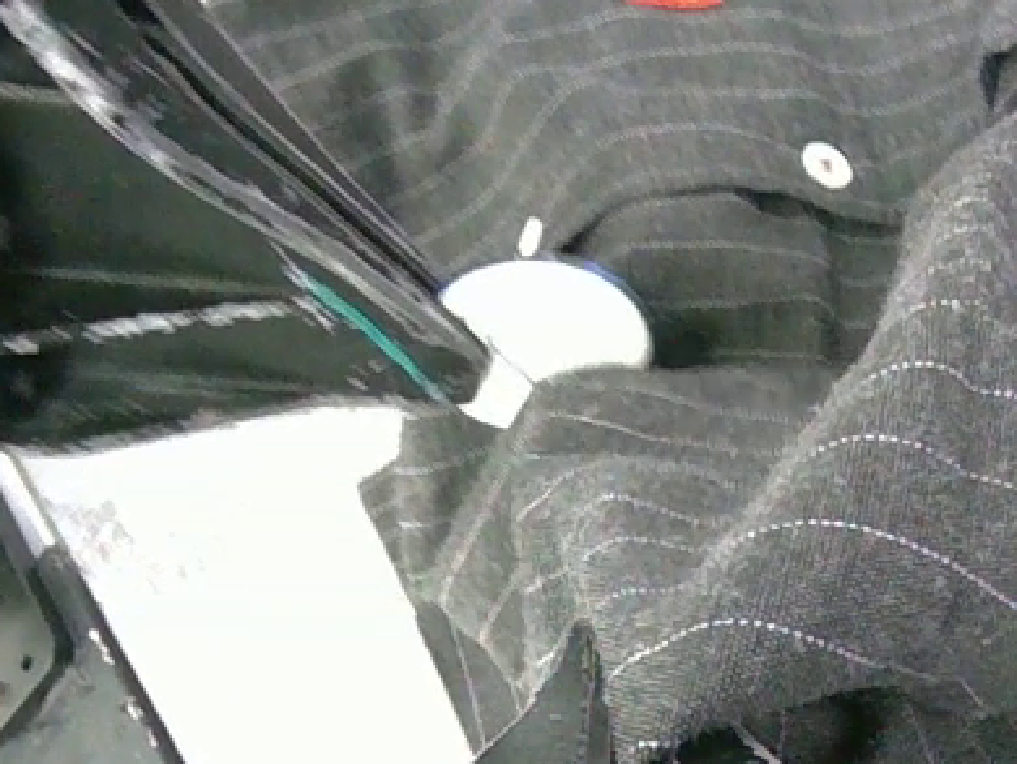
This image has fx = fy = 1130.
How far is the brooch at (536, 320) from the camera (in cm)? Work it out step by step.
Physical span ≈ 2.1 cm
Edge pixels: (511, 262), (560, 375)
Span in the image = sqrt((560 - 511)^2 + (375 - 262)^2) = 123 px
Distance from the camera = focal length * physical span / span in the image = 1130 * 2.1 / 123 = 19.3 cm
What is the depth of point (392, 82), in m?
0.278
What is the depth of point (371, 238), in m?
0.182
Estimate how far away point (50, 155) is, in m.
0.147
